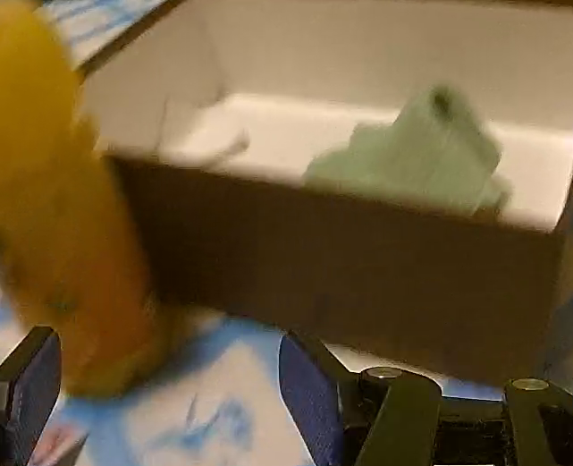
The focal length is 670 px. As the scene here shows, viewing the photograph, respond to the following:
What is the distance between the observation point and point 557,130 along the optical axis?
0.48m

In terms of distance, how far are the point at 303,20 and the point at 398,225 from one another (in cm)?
29.1

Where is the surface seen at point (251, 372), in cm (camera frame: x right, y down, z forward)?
(-1.8, 7.9, 37.2)

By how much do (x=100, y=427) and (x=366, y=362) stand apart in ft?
0.50

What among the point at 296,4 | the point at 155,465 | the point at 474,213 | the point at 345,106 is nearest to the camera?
the point at 474,213

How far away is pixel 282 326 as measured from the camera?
38.1 cm

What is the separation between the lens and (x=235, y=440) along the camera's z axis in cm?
33.9

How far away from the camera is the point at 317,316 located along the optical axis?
359mm

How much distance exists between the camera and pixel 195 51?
568 mm

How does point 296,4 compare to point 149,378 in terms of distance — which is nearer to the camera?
point 149,378

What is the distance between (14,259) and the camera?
0.30 meters

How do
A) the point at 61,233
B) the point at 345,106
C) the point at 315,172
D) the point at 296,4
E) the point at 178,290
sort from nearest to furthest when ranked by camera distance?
the point at 61,233 → the point at 178,290 → the point at 315,172 → the point at 296,4 → the point at 345,106

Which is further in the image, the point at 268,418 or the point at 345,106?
the point at 345,106

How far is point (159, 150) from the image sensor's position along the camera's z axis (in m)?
0.55

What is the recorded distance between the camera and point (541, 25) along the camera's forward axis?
0.43 m

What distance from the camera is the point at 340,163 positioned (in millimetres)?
463

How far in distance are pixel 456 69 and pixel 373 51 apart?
69 mm

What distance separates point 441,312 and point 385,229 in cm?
5.3

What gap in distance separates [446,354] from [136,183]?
18.6 centimetres

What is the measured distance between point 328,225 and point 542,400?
213 mm

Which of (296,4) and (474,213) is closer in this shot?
(474,213)

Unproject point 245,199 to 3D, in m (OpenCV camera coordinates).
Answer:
(-0.020, -0.016, 0.320)

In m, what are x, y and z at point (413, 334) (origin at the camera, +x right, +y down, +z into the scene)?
(0.065, 0.051, 0.332)
